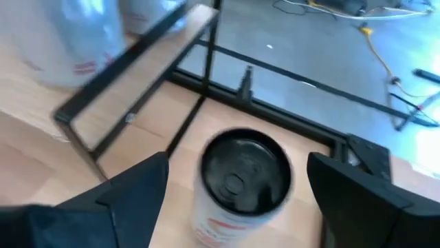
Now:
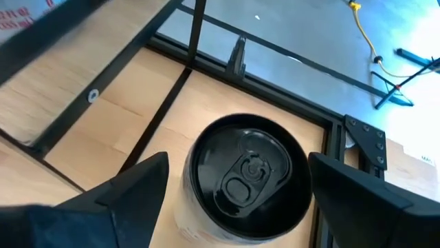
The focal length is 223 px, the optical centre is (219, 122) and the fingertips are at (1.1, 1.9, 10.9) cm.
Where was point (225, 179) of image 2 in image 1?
[225, 175]
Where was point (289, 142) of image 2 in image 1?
[275, 149]
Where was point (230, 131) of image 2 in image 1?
[230, 141]
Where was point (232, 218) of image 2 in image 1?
[230, 203]
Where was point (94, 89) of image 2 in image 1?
[130, 112]
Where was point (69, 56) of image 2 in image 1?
[115, 89]
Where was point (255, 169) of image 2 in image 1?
[248, 167]
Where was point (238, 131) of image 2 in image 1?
[236, 141]
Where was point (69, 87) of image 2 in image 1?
[114, 112]
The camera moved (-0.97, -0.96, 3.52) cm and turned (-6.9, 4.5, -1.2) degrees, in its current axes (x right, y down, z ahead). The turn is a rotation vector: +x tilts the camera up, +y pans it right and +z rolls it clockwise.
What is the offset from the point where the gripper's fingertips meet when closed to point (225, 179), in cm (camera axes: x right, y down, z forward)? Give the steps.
In image 1: (225, 175)
Lens distortion: small
With the camera's turn undone = (225, 175) rotated by (6.9, -4.5, 1.2) degrees = (207, 147)
Parallax in y = 147 - 179 = -32 px
Pixels from centre = 147 - 122 = 25 px
Depth = (focal length * move down - pixels from centre * move ahead) / parallax = (223 * (-0.96) - 25 * 3.52) / (-32) = (-214.08 - 88) / (-32) = -302.08 / (-32) = 9.4 cm
Right of the camera = (x - centre x) * depth / focal length = (225 - 219) * 9.4 / 223 = 0.3 cm
Down from the camera = (y - centre y) * depth / focal length = (179 - 122) * 9.4 / 223 = 2.4 cm
Offset = (right, down, depth) - fingertips = (0.3, 2.4, 9.4) - (1.1, 1.9, 10.9) = (-0.8, 0.5, -1.5) cm
Between the fingers? yes
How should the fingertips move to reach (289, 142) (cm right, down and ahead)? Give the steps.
In image 1: (275, 149)
Lens distortion: small
With the camera's turn undone = (275, 149) rotated by (6.9, -4.5, 1.2) degrees = (256, 123)
Parallax in x = 256 - 289 = -33 px
Pixels from centre = 256 - 219 = 37 px
Depth = (focal length * move right - pixels from centre * move ahead) / parallax = (223 * (-0.97) - 37 * 3.52) / (-33) = (-216.31 - 130.24) / (-33) = -346.55 / (-33) = 10.5 cm
Right of the camera = (x - centre x) * depth / focal length = (289 - 219) * 10.5 / 223 = 3.3 cm
Down from the camera = (y - centre y) * depth / focal length = (142 - 122) * 10.5 / 223 = 0.9 cm
Offset = (right, down, depth) - fingertips = (3.3, 0.9, 10.5) - (1.1, 1.9, 10.9) = (2.2, -1.0, -0.4) cm
Between the fingers? maybe
